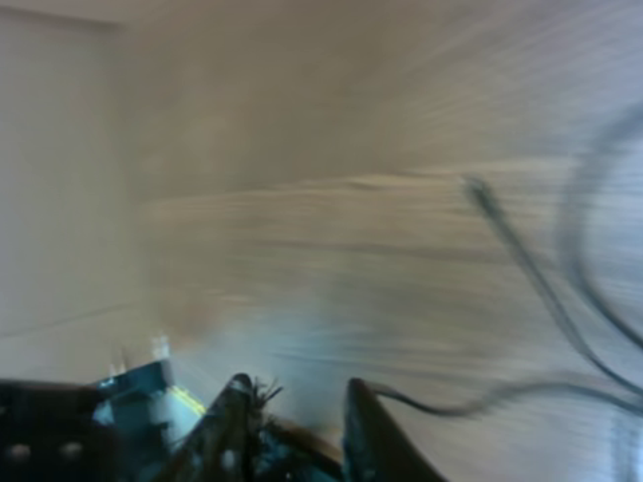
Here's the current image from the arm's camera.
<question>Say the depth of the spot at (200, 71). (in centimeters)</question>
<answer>68.1cm or so.</answer>
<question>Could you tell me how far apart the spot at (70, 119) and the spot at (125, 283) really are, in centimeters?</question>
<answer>Somewhere around 37.5cm.</answer>
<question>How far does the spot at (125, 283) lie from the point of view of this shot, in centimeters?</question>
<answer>That's 98.9cm.</answer>
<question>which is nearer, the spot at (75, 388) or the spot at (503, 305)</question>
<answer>The spot at (75, 388) is the nearer one.</answer>
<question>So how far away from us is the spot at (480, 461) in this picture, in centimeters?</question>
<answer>Roughly 40.4cm from the viewpoint.</answer>
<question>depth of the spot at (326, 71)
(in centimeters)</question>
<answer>Approximately 46.9cm.</answer>
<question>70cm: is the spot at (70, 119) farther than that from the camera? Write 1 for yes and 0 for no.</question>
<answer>1</answer>
